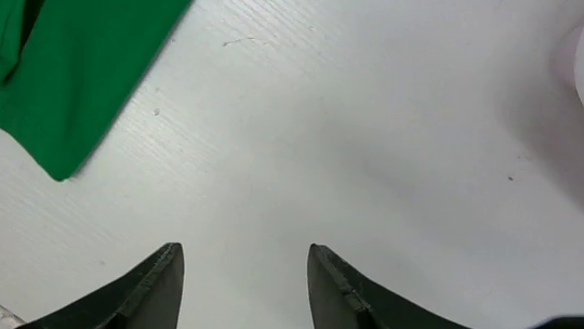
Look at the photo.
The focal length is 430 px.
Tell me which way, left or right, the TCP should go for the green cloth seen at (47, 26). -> Should be left.
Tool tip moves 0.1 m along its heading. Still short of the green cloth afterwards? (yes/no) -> Yes.
